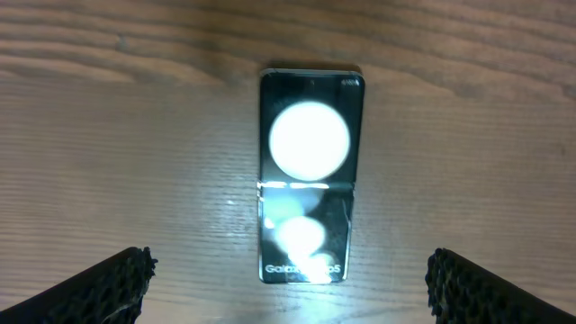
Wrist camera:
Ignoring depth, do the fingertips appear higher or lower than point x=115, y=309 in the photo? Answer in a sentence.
In the photo, the fingertips appear higher than point x=115, y=309.
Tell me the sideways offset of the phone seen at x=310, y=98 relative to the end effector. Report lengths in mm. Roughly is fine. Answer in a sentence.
Seen from the wrist camera, the phone seen at x=310, y=98 is offset from the fingertips by 14 mm right.
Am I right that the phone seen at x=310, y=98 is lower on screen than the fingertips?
No.
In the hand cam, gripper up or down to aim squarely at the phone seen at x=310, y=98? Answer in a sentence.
In my own camera frame, to point at the phone seen at x=310, y=98 I have to go up.
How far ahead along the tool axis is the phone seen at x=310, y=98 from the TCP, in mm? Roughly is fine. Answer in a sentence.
Only counting the approach direction, the phone seen at x=310, y=98 is forward of the fingertip plane by 122 mm.
